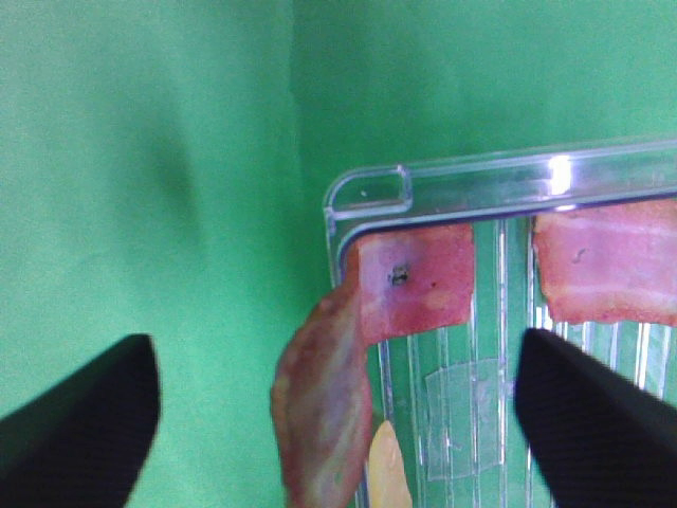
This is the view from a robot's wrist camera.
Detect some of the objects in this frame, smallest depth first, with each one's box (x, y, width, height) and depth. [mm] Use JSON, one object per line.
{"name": "pink meat slice", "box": [348, 224, 127, 120], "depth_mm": 181}
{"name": "pink meat slice", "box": [534, 199, 143, 127], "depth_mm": 182}
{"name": "yellow oval piece", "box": [368, 420, 45, 88], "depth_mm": 198}
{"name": "clear plastic tray", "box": [324, 139, 353, 369], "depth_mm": 202}

